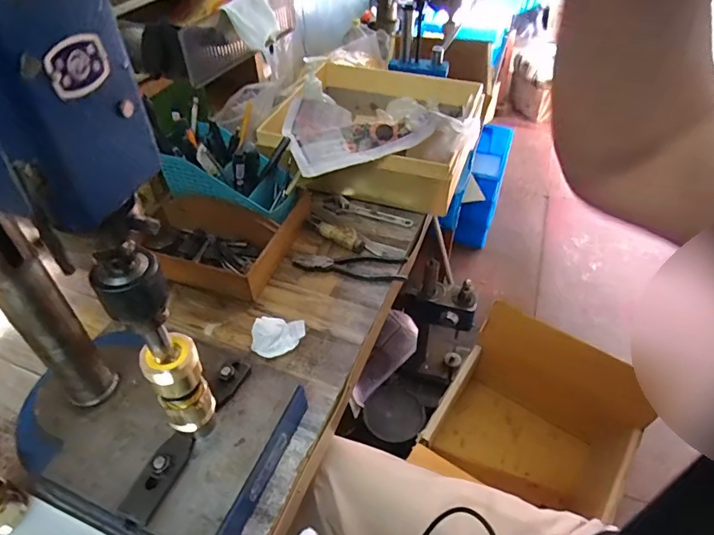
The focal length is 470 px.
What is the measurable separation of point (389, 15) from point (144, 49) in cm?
121.5

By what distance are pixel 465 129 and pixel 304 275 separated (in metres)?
0.307

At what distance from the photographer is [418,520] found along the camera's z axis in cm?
54.7

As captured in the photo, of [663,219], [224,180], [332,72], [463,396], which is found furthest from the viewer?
[463,396]

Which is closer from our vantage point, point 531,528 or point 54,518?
point 54,518

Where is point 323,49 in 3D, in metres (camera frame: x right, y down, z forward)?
(-0.128, -0.824, 1.762)

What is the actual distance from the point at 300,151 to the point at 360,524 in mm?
491

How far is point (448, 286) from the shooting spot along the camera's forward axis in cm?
111.4

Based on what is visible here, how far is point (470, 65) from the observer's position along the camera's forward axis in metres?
1.415

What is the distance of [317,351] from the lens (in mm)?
556

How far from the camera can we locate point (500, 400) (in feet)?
3.339

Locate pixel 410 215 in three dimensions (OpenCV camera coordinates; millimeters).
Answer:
(82, -81, 724)

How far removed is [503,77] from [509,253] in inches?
50.12

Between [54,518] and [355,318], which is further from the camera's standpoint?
[355,318]

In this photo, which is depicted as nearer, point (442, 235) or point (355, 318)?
point (355, 318)

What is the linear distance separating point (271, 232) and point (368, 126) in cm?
21.2

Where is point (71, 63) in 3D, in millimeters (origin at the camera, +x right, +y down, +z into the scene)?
(-119, -85, 195)

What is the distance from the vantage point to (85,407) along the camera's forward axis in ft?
1.475

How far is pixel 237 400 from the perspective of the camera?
18.03 inches

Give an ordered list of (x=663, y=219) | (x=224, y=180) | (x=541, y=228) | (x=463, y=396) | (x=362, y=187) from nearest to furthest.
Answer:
(x=663, y=219) < (x=224, y=180) < (x=362, y=187) < (x=463, y=396) < (x=541, y=228)

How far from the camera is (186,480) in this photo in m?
0.400

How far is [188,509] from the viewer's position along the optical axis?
15.12 inches

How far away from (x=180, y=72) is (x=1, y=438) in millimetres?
463
